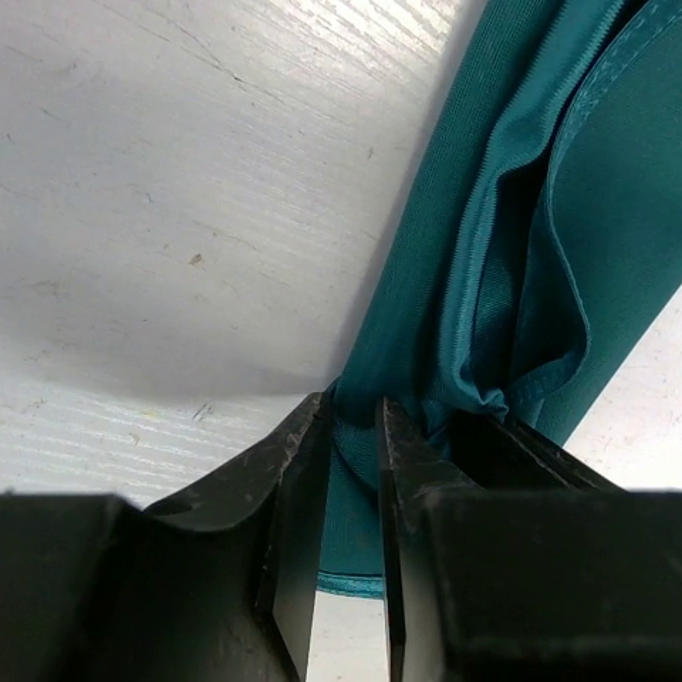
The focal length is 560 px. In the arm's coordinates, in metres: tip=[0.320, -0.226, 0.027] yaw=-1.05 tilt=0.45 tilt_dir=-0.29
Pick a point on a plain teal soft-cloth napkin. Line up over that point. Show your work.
Plain teal soft-cloth napkin: at (607, 131)
Spot straight below the gripper: (346, 399)
Gap right in the picture ≈ 0.059 m
Gap up in the picture ≈ 0.067 m
Picture right, in the arm's axes = (cos(yaw), sin(yaw)) = (cos(-1.05), sin(-1.05)) = (0.498, -0.867)
Picture up, in the arm's axes = (-sin(yaw), cos(yaw)) = (0.867, 0.498)
Move = gap right * picture right + gap up * picture up = 0.059 * (0.498, -0.867) + 0.067 * (0.867, 0.498) = (0.087, -0.018) m
Target = tip + move = (0.320, -0.226) + (0.087, -0.018) = (0.407, -0.244) m
Length of the move = sqrt(0.087^2 + (-0.018)^2) = 0.089 m
Already lined up (within 0.02 m)? 0.089 >= 0.02, so no
